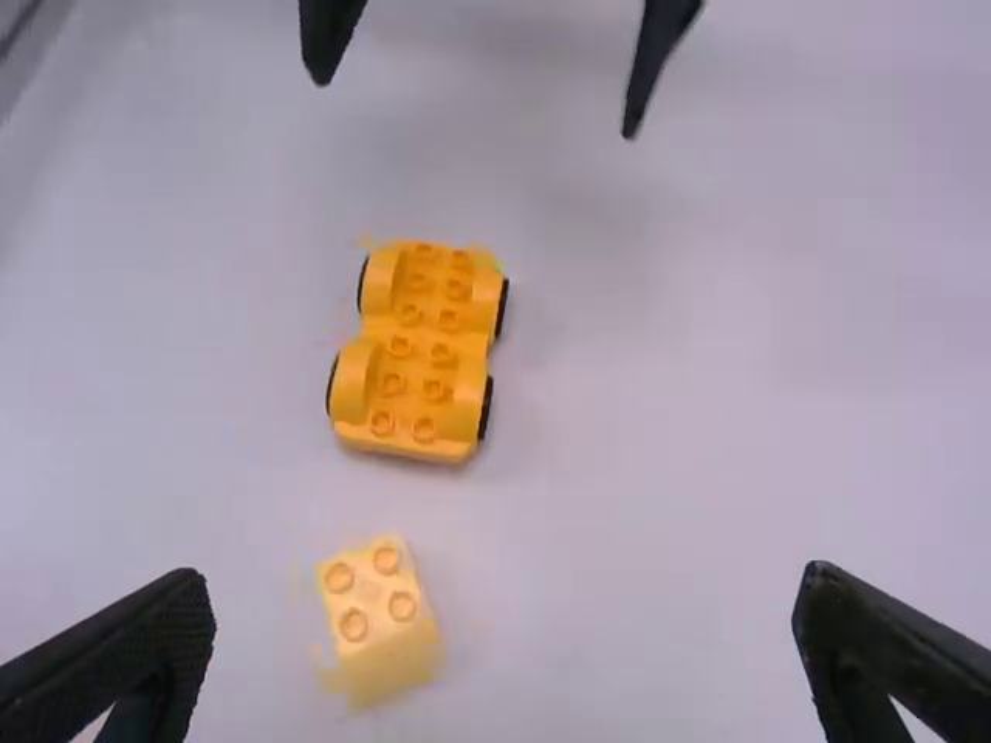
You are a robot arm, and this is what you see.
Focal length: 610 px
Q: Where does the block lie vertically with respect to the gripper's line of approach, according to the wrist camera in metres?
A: Go 0.083 metres down.
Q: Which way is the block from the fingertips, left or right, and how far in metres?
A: 0.039 metres left, approximately.
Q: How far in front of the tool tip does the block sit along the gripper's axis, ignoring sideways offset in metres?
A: Approx. 0.071 metres.
